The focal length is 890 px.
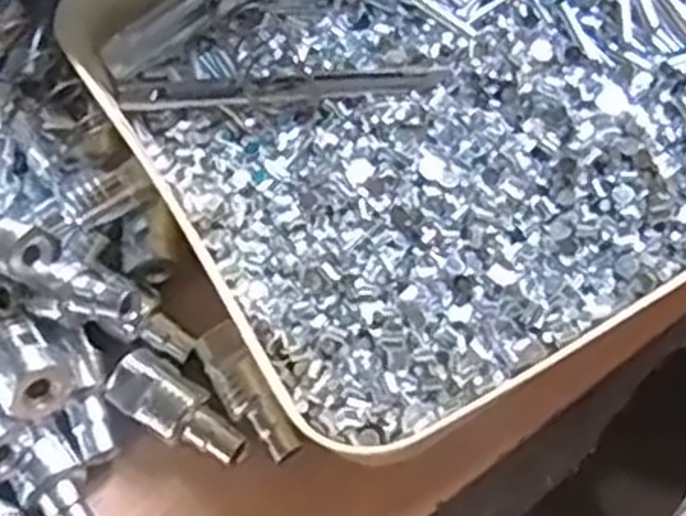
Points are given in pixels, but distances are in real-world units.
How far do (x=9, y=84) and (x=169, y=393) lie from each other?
137 millimetres

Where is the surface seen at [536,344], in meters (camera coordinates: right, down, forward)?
(0.061, 0.027, 0.273)

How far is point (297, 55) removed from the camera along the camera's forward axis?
0.34m

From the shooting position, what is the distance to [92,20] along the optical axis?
35.4 cm

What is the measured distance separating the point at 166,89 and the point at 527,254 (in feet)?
0.53

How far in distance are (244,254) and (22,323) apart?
0.08 meters

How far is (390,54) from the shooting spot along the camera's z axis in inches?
12.77

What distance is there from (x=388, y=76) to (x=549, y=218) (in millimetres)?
79

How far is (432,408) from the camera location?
27.3cm

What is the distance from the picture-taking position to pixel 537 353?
273 millimetres

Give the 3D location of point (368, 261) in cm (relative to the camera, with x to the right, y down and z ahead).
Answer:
(0.9, 0.0, 28.8)

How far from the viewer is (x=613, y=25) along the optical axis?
316 millimetres

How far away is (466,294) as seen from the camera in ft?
0.93

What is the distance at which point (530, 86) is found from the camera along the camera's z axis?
1.015 ft

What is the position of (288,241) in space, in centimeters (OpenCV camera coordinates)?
(-1.7, -0.6, 30.5)

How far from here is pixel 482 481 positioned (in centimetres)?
30.5

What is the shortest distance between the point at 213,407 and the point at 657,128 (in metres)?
0.18

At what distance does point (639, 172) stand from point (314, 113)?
12.0cm
